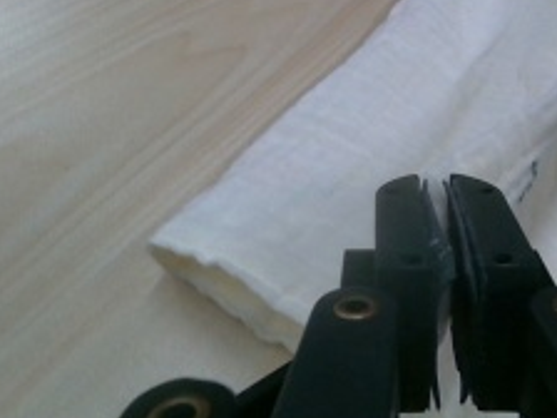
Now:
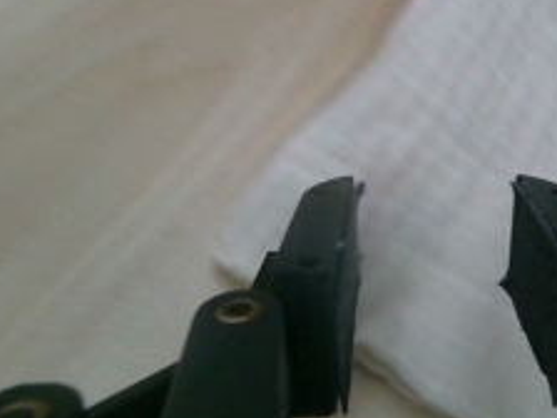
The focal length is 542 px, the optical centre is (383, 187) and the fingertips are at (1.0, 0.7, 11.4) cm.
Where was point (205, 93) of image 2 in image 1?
[226, 63]
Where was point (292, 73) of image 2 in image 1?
[286, 54]
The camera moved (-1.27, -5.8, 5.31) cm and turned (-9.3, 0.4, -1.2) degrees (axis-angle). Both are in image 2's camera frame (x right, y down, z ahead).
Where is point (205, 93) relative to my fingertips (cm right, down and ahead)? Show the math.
In image 1: (226, 63)
Lens distortion: small
Corrected for the turn = (226, 63) rotated by (9.3, -0.4, 1.2) degrees = (217, -38)
Shift in y = -38 - 93 = -131 px
Pixels from centre = -38 - 187 = -225 px
Depth = (focal length * move down - pixels from centre * move ahead) / shift = (542 * (-5.8) - (-225) * 5.31) / (-131) = (-3143.6 - (-1194.75)) / (-131) = -1948.85 / (-131) = 14.9 cm
Right of the camera = (x - centre x) * depth / focal length = (205 - 383) * 14.9 / 542 = -4.9 cm
Down from the camera = (y - centre y) * depth / focal length = (93 - 187) * 14.9 / 542 = -2.6 cm
From the fingertips = (right, down, depth) - fingertips = (-4.9, -2.6, 14.9) - (1.0, 0.7, 11.4) = (-5.9, -3.3, 3.5) cm
Is that point where the fingertips would close? no
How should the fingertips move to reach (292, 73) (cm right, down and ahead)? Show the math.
In image 1: (286, 54)
Lens distortion: small
Corrected for the turn = (286, 54) rotated by (9.3, -0.4, 1.2) degrees = (280, -47)
Shift in y = -47 - 73 = -120 px
Pixels from centre = -47 - 187 = -234 px
Depth = (focal length * move down - pixels from centre * move ahead) / shift = (542 * (-5.8) - (-234) * 5.31) / (-120) = (-3143.6 - (-1242.54)) / (-120) = -1901.06 / (-120) = 15.8 cm
Right of the camera = (x - centre x) * depth / focal length = (292 - 383) * 15.8 / 542 = -2.7 cm
Down from the camera = (y - centre y) * depth / focal length = (73 - 187) * 15.8 / 542 = -3.3 cm
From the fingertips = (right, down, depth) - fingertips = (-2.7, -3.3, 15.8) - (1.0, 0.7, 11.4) = (-3.7, -4.0, 4.4) cm
Is that point where the fingertips would close? no
